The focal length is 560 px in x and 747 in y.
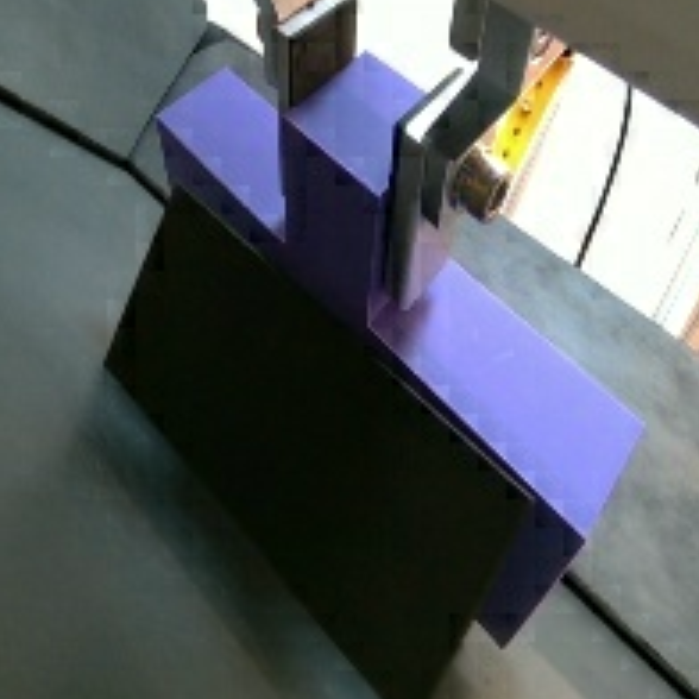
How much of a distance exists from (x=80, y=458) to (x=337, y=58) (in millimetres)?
94

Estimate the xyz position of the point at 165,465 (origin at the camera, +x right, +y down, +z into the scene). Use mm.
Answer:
(-50, 24, 150)

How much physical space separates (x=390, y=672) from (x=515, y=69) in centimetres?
10.1

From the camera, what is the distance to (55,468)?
118 millimetres

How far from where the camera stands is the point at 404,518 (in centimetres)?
13.3

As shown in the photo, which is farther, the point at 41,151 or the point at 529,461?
the point at 41,151

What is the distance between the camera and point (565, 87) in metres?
0.559

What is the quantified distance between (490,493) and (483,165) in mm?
54

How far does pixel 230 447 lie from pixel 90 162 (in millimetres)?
345

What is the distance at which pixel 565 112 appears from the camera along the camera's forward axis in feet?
1.862

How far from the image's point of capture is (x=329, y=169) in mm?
127

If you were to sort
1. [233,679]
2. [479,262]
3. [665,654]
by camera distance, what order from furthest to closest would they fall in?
[479,262] → [665,654] → [233,679]

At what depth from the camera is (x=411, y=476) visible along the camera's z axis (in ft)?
0.437

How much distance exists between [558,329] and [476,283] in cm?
29.8

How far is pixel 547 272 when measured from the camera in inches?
18.11

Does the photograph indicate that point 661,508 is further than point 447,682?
Yes

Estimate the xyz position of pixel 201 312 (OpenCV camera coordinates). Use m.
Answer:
(-0.043, -0.008, 0.159)

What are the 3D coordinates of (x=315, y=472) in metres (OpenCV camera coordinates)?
(-0.009, 0.023, 0.142)

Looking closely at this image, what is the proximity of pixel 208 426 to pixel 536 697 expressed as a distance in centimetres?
12.7

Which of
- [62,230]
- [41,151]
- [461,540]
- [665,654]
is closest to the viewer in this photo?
[461,540]

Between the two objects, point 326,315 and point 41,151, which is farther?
point 41,151

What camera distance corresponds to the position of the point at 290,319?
0.148 m

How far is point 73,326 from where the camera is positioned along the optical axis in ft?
0.584
